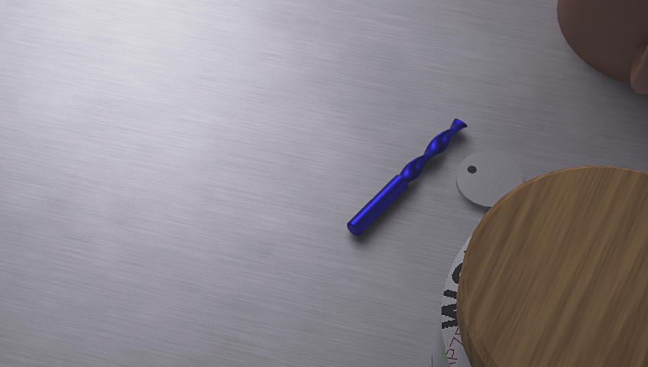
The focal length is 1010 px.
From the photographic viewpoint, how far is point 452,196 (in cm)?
42.4

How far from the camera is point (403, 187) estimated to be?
0.420 m

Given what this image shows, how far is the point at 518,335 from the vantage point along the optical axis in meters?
0.253

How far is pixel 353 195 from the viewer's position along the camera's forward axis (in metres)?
0.425

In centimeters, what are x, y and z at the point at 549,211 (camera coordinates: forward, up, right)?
(27.2, -0.8, 6.1)

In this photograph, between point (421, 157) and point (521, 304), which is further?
point (421, 157)

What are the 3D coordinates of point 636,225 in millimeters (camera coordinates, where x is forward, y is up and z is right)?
(269, -11, 84)

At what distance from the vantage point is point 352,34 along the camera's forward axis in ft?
1.548

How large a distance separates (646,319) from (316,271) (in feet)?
0.568

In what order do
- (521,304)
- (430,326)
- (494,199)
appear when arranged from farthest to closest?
(494,199), (430,326), (521,304)

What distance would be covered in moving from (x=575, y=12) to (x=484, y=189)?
95mm

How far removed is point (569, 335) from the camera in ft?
0.830

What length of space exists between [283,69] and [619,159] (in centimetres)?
15.4

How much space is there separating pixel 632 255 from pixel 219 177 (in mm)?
209

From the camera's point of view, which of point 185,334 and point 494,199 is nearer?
point 185,334

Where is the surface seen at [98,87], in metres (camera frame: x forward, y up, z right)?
(0.458, 0.044, -0.103)

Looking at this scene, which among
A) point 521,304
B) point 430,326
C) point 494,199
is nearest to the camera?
point 521,304

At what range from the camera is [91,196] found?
16.81 inches

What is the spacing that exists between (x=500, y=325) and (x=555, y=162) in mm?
191

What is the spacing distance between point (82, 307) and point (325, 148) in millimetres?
122

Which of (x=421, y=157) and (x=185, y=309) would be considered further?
(x=421, y=157)

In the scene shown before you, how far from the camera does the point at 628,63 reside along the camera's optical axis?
44.3 cm

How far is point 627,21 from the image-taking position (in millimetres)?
424
